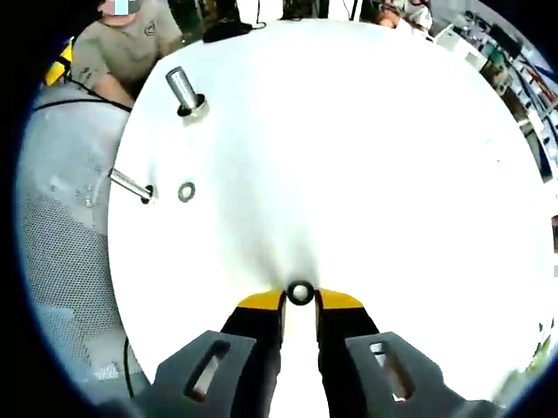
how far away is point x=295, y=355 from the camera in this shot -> 4.3 inches.
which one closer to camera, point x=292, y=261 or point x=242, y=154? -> Point x=292, y=261.
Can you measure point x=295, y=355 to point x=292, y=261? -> 3.1 inches.
